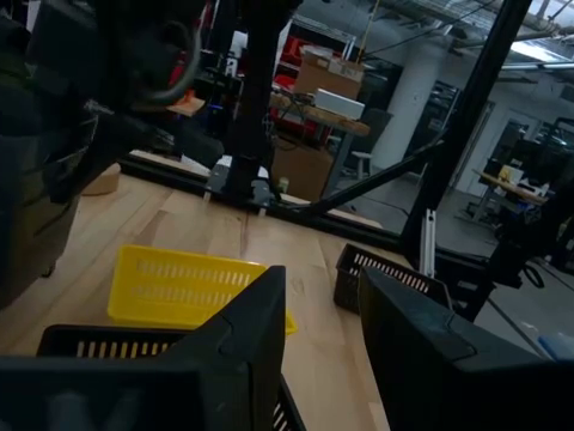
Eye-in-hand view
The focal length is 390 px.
Question: If the left half of the photo were blacked out, could you still see the part of the black basket at (x=69, y=340)?
Answer: No.

Question: Would tapping the yellow basket at (x=173, y=286) from the left move it closer to the middle of the image?
Answer: Yes.

